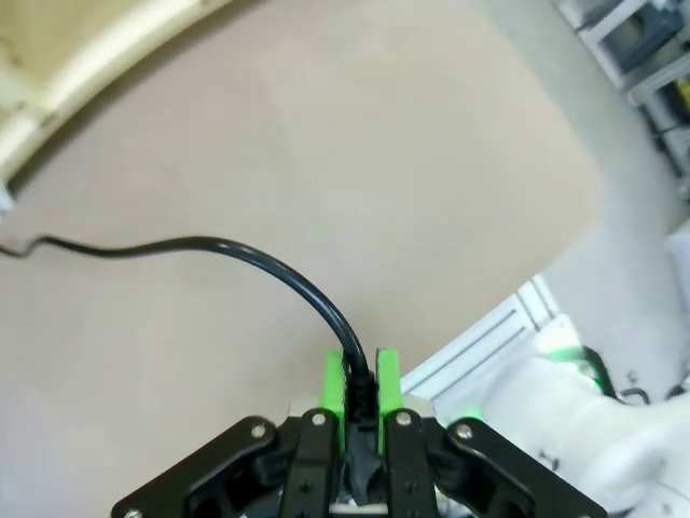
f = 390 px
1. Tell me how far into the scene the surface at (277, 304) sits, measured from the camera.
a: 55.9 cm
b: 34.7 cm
b: 34.7 cm
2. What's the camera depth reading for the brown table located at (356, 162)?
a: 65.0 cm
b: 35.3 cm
b: 35.3 cm
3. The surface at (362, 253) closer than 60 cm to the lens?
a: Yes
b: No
a: Yes
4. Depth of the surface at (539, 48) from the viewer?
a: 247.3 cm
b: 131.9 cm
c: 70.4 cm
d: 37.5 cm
b: 131.9 cm
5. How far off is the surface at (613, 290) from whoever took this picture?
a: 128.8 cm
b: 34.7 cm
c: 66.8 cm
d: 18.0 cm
a: 128.8 cm
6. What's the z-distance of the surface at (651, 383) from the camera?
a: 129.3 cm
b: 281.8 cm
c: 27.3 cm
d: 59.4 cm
a: 129.3 cm
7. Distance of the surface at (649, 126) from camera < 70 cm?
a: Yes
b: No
b: No
